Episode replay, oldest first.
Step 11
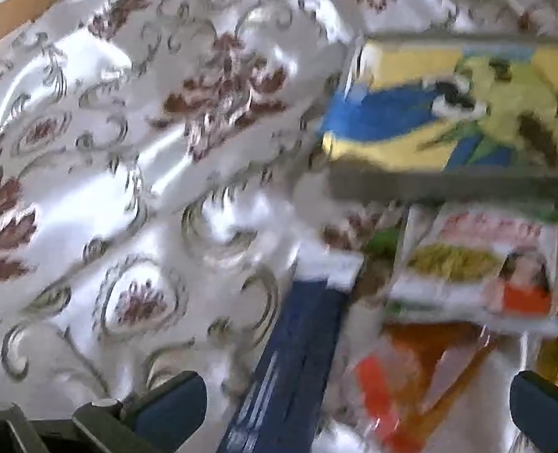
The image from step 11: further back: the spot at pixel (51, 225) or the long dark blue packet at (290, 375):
The spot at pixel (51, 225).
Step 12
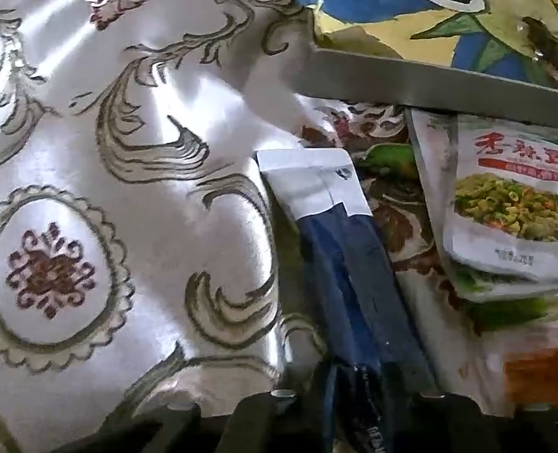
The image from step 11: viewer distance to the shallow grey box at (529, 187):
32.3 centimeters.
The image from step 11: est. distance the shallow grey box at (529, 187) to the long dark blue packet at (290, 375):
23.0 centimeters.
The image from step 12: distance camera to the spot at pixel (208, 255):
17.9 centimeters.
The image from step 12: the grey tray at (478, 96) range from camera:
24.6 centimeters.
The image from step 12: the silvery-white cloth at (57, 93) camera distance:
23.0 centimeters.
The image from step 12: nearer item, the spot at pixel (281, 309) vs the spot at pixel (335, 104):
The spot at pixel (281, 309).
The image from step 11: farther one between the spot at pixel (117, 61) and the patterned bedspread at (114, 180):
The spot at pixel (117, 61).
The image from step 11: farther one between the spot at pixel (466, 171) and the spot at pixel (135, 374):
The spot at pixel (466, 171).
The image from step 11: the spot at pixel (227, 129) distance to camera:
48.3 centimeters.
